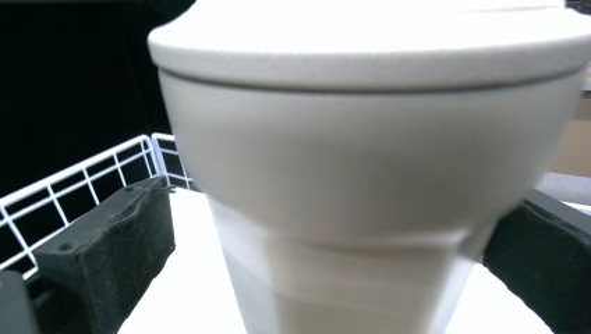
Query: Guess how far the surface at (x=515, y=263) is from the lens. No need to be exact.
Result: roughly 3 in
